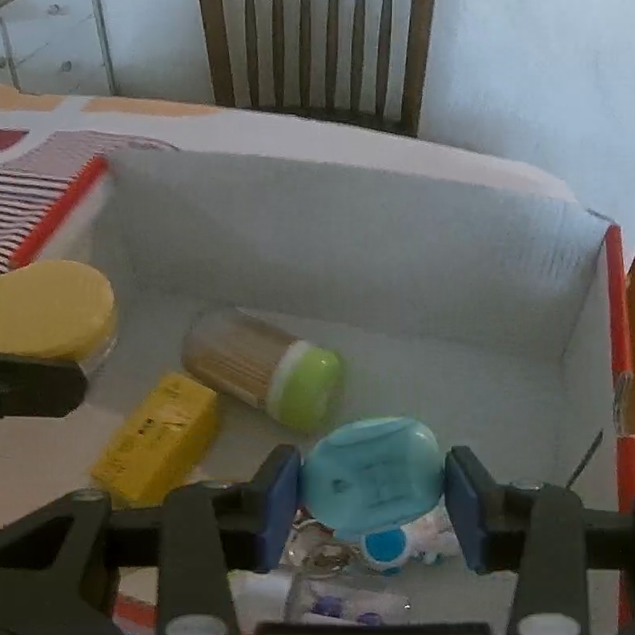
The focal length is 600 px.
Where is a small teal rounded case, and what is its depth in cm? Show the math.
Location: (371, 482)
Endpoints: (356, 420), (389, 530)
Size in pixels = √((389 - 356)² + (530 - 420)²) = 115 px
Actual size ≈ 2.7 cm
Depth = focal length × actual size / size in pixels = 600 × 2.7 / 115 = 14.1 cm
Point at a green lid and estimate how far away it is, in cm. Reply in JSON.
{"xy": [309, 389], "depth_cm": 28.0}
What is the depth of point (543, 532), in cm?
8.1
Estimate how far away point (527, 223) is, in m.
0.282
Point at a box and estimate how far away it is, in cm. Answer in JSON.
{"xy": [355, 222], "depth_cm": 30.4}
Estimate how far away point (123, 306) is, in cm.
35.0
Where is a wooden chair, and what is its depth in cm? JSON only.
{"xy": [315, 30], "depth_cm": 107.3}
